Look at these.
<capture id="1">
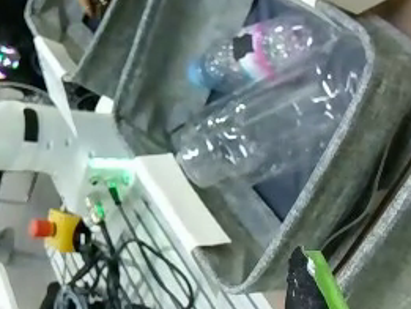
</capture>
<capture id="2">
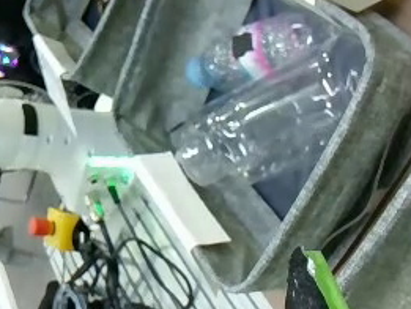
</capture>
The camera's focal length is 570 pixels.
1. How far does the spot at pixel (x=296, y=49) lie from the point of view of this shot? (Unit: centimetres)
The depth is 46.3 centimetres.
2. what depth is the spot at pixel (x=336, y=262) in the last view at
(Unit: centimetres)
Approximately 46.2 centimetres.
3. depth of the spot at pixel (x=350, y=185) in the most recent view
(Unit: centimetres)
I'd estimate 39.9 centimetres.
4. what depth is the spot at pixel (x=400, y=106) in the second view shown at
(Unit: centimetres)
Close to 38.2 centimetres.
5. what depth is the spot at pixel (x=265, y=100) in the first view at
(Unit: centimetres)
It's roughly 48.1 centimetres from the lens.
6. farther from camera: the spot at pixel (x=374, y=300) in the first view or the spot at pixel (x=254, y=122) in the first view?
That's the spot at pixel (x=254, y=122) in the first view.
